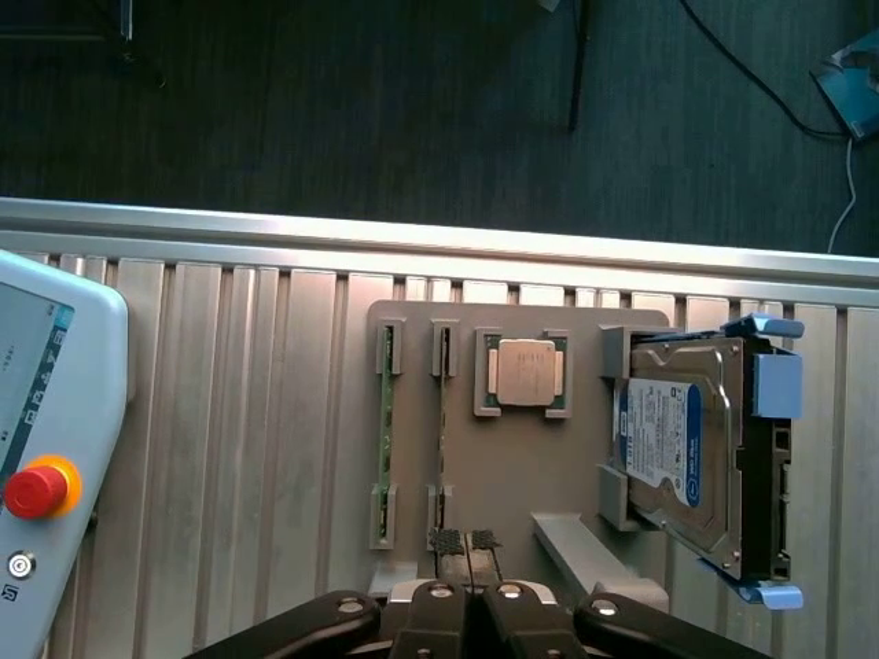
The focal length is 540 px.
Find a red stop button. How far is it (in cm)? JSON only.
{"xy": [35, 490], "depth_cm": 30.5}
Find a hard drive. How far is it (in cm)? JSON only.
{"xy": [703, 453], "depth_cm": 24.8}
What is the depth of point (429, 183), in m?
1.228
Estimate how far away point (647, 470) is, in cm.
30.6
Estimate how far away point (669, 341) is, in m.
0.294
